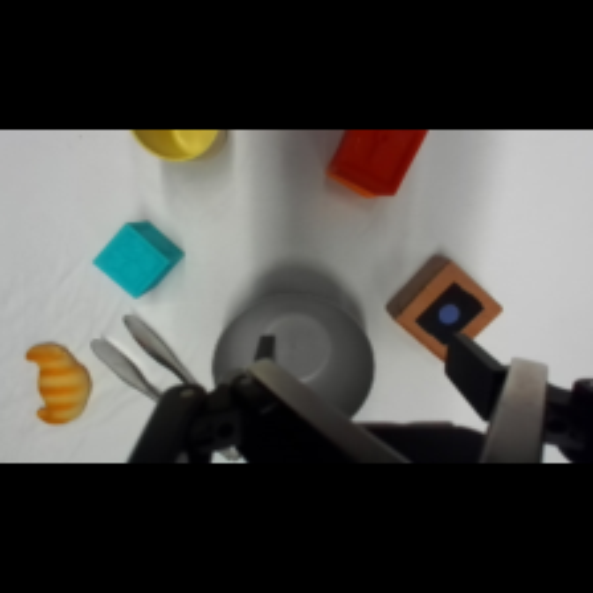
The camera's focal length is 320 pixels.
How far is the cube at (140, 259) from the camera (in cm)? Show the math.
Real size ≈ 5.7 cm
Opposite edges: (114, 236), (159, 276)
Apparent size = √((159 − 114)² + (276 − 236)²) = 60 px
Depth = focal length × real size / apparent size = 320 × 5.7 / 60 = 30.4 cm
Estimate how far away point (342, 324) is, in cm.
36.5
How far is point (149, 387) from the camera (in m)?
0.402
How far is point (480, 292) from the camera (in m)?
0.352
